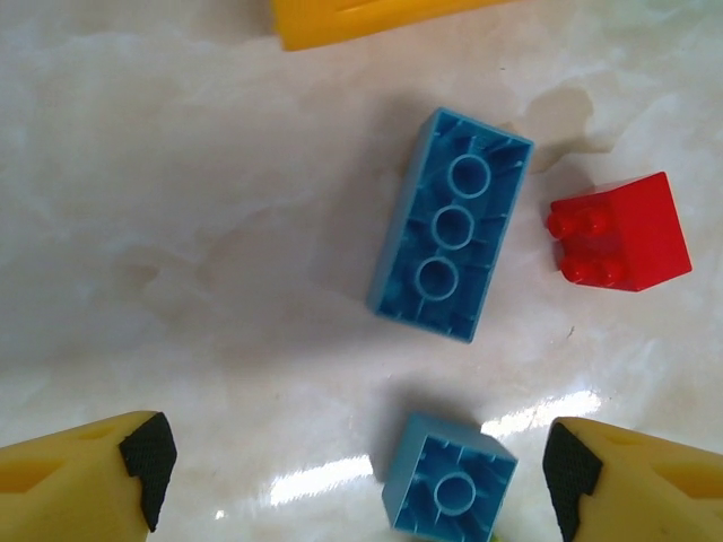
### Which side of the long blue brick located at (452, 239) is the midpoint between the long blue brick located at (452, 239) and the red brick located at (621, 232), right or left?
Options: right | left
right

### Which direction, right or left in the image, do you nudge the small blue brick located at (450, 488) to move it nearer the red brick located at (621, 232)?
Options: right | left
right

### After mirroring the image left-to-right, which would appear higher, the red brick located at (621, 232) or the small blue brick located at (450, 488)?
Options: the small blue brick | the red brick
the red brick

